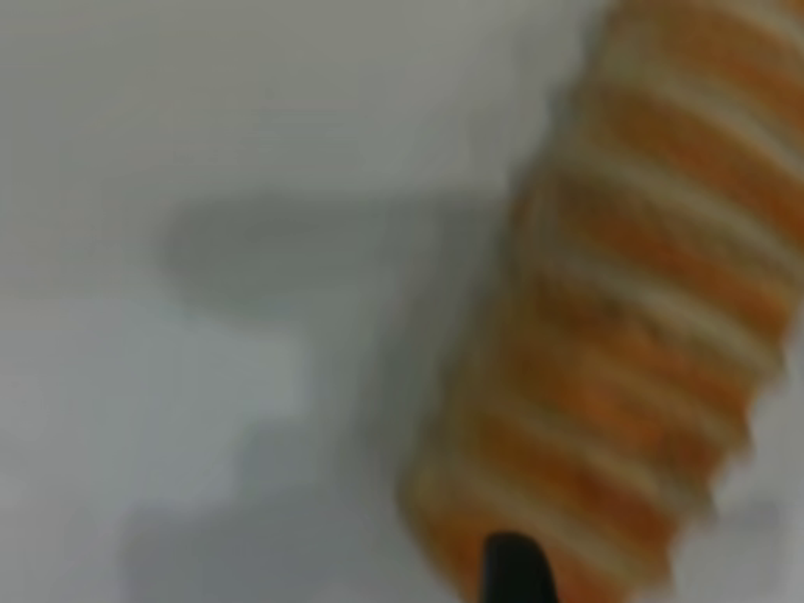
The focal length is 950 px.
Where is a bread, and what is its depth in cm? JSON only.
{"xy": [639, 312], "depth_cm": 18.6}
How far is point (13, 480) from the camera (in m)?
0.227
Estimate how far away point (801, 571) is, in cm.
23.0
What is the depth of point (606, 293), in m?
0.186
